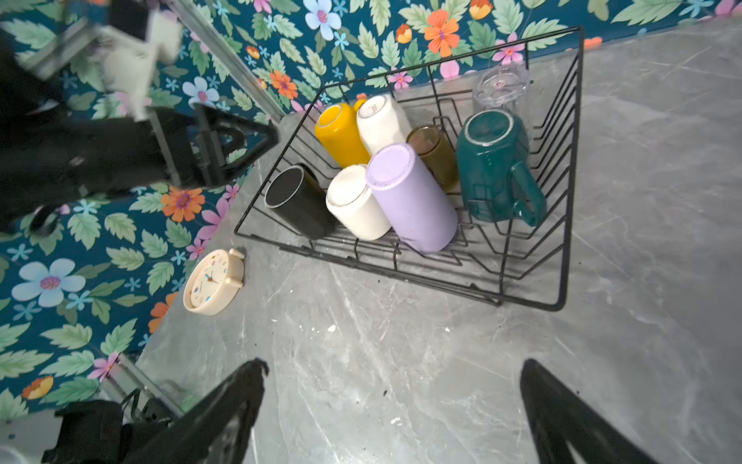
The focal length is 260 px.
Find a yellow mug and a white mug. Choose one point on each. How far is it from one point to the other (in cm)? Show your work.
Yellow mug: at (336, 128), depth: about 43.7 cm
White mug: at (351, 203), depth: about 34.8 cm
Offset across the image: about 13.2 cm
Depth offset = 43.7 - 34.8 = 8.9 cm
Total distance = sqrt(offset across the image^2 + depth offset^2) = sqrt(13.2^2 + 8.9^2) = 15.9 cm
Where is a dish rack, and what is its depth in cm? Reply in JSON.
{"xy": [503, 261], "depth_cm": 31.1}
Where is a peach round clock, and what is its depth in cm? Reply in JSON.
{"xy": [215, 281], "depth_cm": 53.5}
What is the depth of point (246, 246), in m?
0.59
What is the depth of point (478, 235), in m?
0.37
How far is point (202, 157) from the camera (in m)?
0.22
